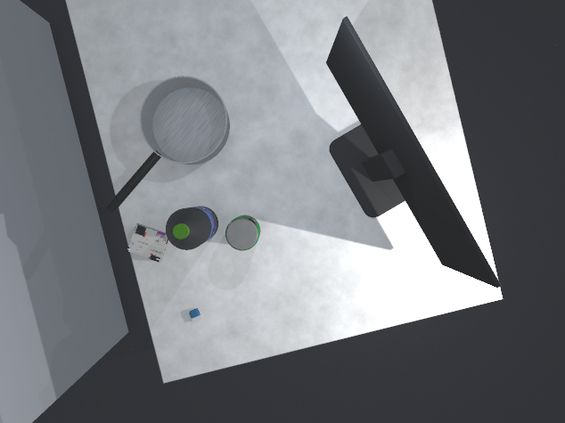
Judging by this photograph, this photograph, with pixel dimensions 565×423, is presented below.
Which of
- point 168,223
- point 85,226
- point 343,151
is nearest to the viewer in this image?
point 168,223

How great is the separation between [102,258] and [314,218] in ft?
3.80

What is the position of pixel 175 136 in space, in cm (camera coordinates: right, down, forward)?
(-26.6, -18.6, 142.9)

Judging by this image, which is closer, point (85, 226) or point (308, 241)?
point (308, 241)

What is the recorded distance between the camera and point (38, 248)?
1.71 m

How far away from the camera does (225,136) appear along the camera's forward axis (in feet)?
4.41

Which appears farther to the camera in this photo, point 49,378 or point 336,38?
point 49,378

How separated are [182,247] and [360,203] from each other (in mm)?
476

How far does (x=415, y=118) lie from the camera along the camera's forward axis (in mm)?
1440

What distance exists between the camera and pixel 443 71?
4.717 feet

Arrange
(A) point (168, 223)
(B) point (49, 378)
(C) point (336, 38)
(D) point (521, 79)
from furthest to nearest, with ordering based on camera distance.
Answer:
1. (D) point (521, 79)
2. (B) point (49, 378)
3. (A) point (168, 223)
4. (C) point (336, 38)

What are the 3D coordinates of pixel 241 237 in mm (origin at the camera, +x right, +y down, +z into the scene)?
(-92, 59, 1308)

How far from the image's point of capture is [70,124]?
2290 millimetres

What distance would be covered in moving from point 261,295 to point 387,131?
1.808 feet

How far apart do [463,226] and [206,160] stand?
2.181 feet

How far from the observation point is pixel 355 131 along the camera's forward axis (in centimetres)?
142.9

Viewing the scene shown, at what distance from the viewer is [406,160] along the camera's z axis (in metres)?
1.11

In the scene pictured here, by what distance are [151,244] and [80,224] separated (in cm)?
82.2

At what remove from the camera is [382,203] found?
1.44m

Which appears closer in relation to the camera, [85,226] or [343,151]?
[343,151]

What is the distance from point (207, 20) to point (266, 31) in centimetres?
15.0

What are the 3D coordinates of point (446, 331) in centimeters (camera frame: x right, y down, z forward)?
(67.8, 49.9, 239.1)

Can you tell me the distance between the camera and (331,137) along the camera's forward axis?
1.44m
